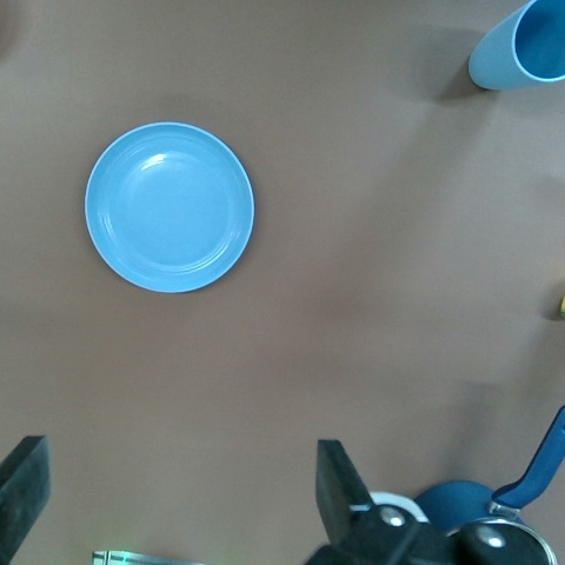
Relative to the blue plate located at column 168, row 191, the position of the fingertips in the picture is lower.
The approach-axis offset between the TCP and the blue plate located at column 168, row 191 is 15.7 in.
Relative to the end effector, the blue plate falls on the left.
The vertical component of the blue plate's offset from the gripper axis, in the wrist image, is 5.0 in up.
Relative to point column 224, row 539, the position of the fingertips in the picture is higher.
